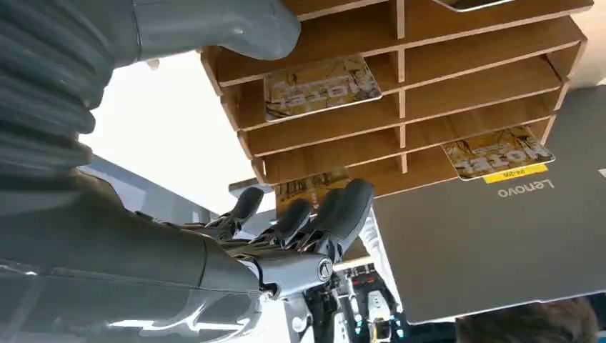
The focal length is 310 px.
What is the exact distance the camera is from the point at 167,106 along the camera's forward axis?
0.992 ft

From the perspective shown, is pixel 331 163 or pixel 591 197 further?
pixel 591 197

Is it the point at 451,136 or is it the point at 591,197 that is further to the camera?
the point at 591,197

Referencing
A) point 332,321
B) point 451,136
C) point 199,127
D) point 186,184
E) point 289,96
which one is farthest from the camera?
point 332,321

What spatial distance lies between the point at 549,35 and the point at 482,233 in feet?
0.768

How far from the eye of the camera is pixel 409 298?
323mm

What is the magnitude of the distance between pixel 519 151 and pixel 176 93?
0.906 feet

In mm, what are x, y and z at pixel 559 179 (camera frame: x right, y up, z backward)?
(298, -7, -357)

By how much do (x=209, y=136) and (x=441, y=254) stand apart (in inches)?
11.81

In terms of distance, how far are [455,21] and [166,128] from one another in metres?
0.289

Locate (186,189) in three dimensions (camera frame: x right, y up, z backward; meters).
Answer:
(-0.191, -0.025, -0.504)

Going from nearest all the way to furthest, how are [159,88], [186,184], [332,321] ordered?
[159,88] → [186,184] → [332,321]

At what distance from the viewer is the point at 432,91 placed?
195mm

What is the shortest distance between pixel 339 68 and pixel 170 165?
0.334m

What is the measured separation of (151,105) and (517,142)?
0.301m

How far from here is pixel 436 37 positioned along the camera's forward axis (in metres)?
0.156

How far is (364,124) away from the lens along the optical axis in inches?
7.72

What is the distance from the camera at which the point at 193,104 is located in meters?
0.308

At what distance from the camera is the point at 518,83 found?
0.188m

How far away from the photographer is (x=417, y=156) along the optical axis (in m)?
0.235

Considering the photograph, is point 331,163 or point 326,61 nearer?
point 326,61

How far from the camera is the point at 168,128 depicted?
33.8cm

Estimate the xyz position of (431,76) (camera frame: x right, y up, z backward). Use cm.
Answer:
(7.2, 5.5, -17.3)
